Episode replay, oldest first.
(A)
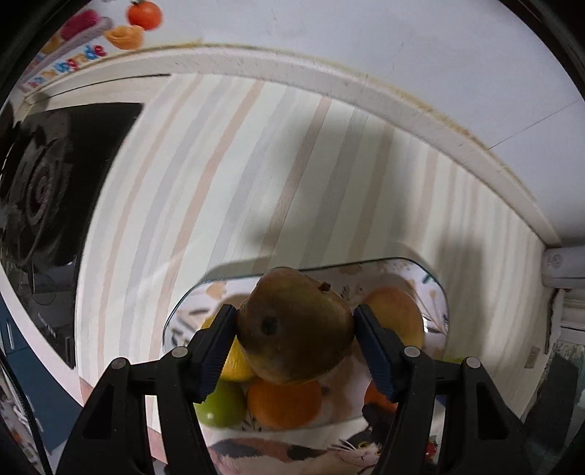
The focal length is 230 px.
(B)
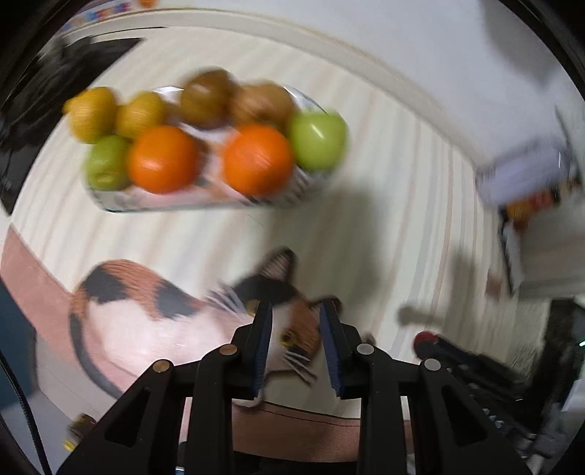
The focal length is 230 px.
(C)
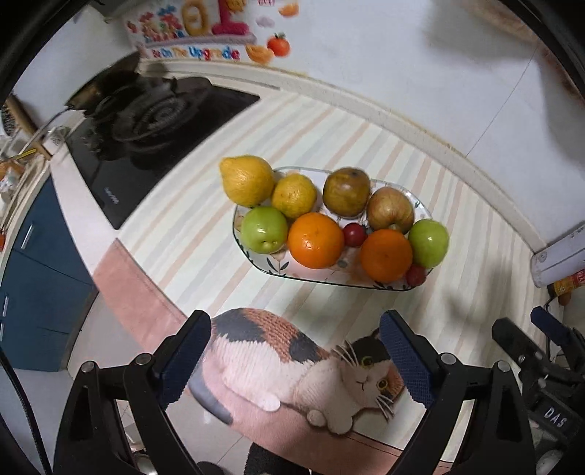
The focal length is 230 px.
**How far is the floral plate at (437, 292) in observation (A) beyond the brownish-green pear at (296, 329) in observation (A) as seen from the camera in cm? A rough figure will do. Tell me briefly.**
Around 10 centimetres, I think.

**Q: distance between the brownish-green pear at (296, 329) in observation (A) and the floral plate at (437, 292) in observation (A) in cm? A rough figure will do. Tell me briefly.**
Around 17 centimetres.

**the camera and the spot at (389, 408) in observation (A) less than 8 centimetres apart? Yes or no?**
No.

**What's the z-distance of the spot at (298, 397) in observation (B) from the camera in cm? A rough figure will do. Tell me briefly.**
20 centimetres from the camera.

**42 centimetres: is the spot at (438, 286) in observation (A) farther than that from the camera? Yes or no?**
No.

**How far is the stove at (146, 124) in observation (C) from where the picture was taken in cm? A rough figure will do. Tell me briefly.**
It's about 36 centimetres away.

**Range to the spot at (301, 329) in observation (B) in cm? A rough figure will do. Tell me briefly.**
Its depth is about 22 centimetres.

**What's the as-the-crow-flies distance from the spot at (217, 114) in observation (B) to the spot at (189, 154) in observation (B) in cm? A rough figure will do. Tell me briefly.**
Just about 5 centimetres.

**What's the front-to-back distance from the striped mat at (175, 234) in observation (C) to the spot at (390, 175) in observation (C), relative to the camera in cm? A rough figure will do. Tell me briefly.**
4 centimetres farther.

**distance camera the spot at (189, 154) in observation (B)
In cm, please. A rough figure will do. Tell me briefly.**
Around 17 centimetres.

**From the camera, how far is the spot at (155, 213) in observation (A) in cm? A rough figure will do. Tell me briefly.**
It's roughly 20 centimetres from the lens.

